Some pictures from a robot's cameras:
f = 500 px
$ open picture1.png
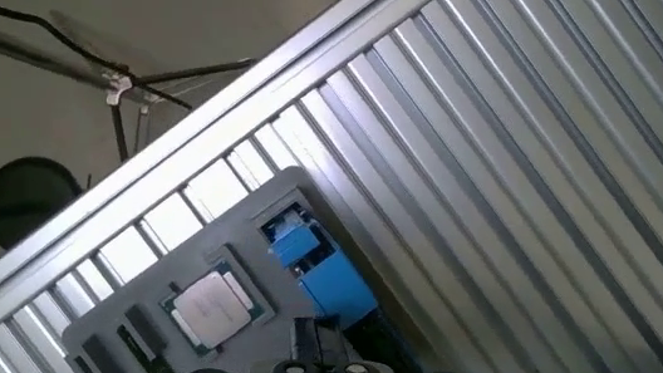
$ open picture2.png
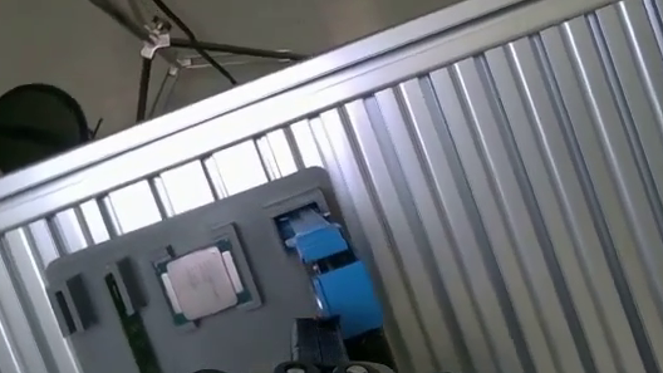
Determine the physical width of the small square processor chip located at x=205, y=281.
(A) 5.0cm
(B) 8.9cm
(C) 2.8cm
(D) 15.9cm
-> (A) 5.0cm
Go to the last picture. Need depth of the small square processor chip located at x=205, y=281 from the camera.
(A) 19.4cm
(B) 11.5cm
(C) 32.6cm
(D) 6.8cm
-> (C) 32.6cm
